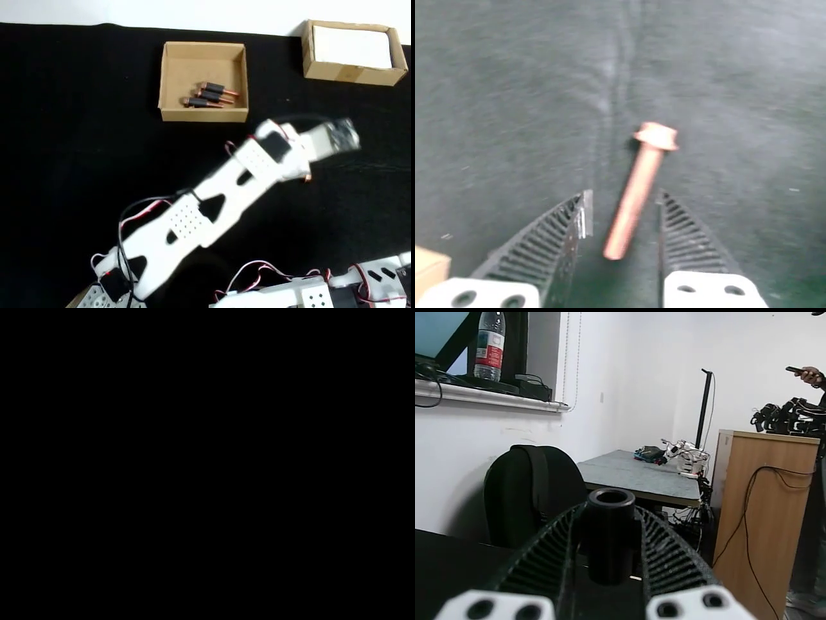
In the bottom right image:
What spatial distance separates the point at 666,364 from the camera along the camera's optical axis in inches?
86.73

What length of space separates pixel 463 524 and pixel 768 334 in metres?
2.213

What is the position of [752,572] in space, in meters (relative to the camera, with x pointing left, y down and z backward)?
(-0.528, 0.437, -1.148)

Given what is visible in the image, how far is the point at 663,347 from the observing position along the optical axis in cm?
218.9

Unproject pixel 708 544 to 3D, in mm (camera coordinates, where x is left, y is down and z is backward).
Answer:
(-389, 355, -1251)

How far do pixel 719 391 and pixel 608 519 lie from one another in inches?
88.43

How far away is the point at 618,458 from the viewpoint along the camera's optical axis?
1916 millimetres

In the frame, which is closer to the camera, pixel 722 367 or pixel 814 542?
pixel 814 542

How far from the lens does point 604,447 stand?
203.1 cm

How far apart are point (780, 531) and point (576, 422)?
102.1cm

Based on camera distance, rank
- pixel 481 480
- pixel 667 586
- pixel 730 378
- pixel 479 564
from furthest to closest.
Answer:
pixel 730 378
pixel 481 480
pixel 479 564
pixel 667 586

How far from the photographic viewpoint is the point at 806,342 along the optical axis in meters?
1.999

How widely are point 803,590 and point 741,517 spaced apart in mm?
677

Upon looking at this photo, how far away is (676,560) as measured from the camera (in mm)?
94

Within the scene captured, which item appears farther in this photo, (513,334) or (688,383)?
(688,383)

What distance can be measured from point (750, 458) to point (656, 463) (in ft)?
2.447

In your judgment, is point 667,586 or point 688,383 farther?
point 688,383

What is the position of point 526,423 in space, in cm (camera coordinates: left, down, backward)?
(31.5, -13.3, -101.0)

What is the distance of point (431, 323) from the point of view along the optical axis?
715 millimetres

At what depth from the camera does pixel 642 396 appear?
2262mm

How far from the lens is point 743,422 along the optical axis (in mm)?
2148

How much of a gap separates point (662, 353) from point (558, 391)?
1.221 meters

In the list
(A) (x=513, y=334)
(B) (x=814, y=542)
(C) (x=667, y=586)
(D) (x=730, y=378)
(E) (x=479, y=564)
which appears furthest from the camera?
(D) (x=730, y=378)
